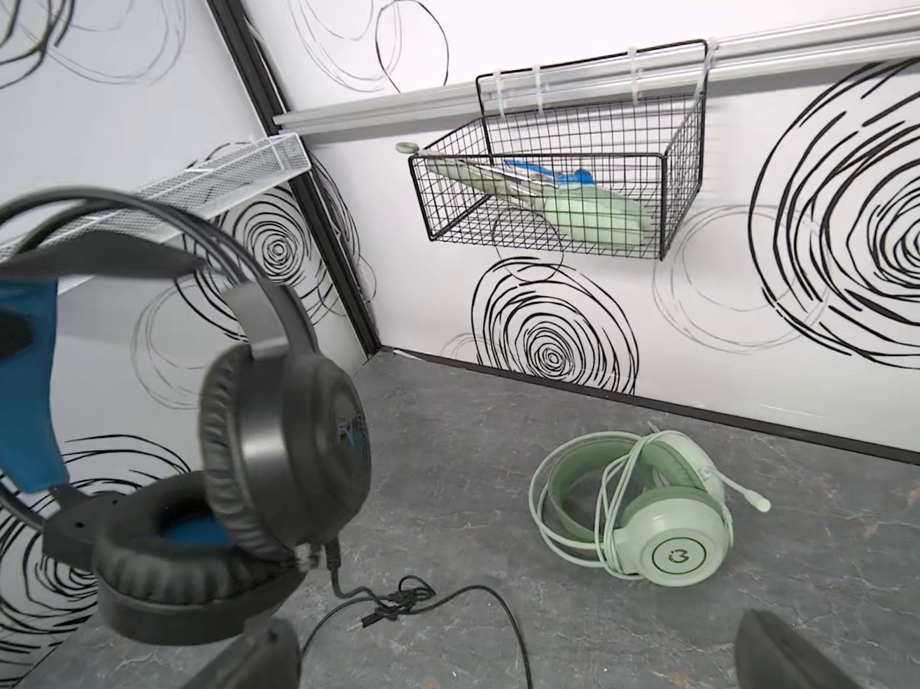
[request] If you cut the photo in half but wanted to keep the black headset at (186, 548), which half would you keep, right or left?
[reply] left
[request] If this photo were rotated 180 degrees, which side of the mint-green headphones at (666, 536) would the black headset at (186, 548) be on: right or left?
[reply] right
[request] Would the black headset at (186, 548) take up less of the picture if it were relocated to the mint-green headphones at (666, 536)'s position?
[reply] yes
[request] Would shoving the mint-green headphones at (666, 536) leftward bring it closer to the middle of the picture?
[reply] yes
